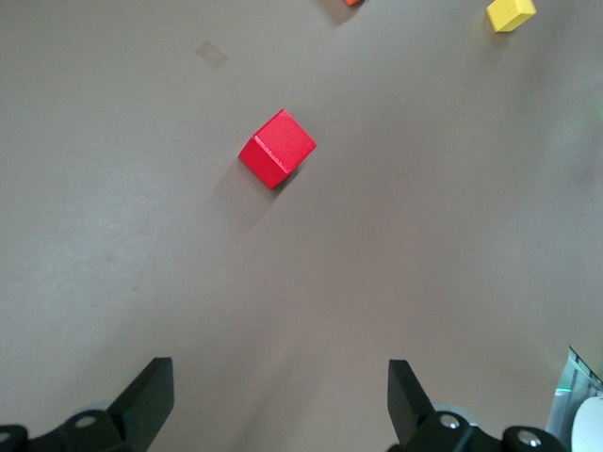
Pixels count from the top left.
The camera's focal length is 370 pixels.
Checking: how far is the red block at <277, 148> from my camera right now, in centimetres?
~34.2 cm

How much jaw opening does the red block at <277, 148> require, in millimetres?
~65 mm

